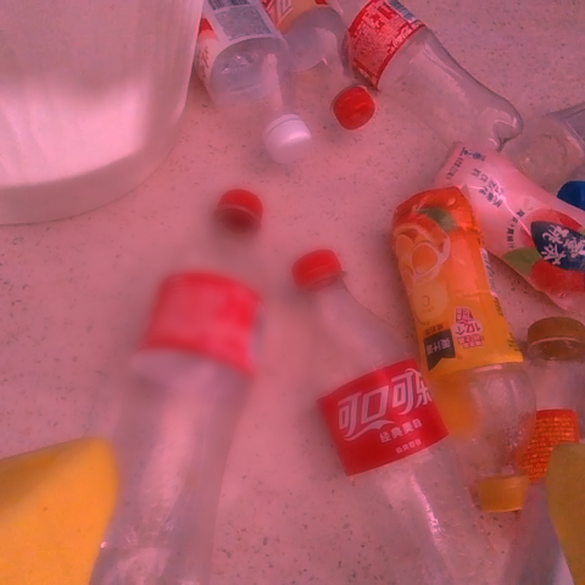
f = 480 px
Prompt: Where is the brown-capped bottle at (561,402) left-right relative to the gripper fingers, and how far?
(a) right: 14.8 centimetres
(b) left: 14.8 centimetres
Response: a

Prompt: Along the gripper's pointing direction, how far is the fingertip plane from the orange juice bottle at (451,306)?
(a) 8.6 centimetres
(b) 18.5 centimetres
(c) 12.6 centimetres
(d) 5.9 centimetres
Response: b

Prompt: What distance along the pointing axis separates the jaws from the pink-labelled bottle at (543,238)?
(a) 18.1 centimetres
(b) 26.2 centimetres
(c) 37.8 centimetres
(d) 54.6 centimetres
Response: b

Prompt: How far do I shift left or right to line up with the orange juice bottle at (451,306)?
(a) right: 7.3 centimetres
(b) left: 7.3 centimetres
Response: a

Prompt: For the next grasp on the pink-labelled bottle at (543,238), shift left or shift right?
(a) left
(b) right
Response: b

